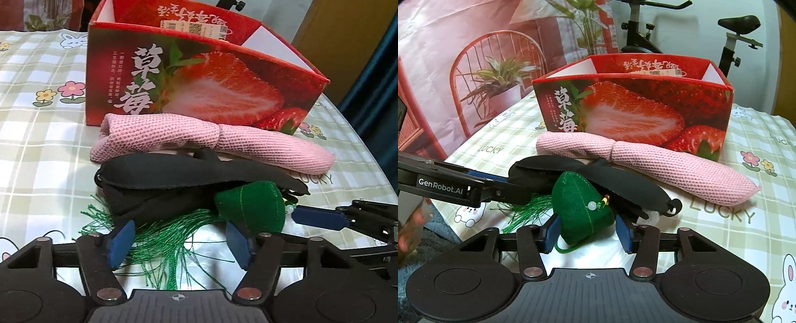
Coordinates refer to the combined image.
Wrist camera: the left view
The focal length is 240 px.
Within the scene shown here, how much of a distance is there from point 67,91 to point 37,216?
0.641 feet

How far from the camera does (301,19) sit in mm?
742

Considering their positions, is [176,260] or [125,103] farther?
[125,103]

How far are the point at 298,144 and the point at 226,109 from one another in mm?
119

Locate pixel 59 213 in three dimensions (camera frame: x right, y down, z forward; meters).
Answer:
(-0.126, 0.047, 0.185)

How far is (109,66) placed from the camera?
0.212 metres

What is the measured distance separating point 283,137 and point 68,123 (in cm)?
27.8

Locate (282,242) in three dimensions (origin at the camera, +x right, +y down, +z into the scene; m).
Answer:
(0.037, 0.035, 0.096)

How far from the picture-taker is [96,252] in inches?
3.16

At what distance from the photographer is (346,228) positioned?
28.6cm

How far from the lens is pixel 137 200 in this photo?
0.589 feet

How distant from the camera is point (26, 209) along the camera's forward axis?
17.4 cm

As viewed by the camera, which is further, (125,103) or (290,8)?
(290,8)

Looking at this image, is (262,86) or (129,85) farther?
(262,86)

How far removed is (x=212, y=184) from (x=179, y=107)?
112 millimetres

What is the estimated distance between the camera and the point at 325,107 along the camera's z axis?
0.564 metres

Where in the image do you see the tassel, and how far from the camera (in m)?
(164, 238), 0.200 m

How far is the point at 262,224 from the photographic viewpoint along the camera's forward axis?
0.183 meters
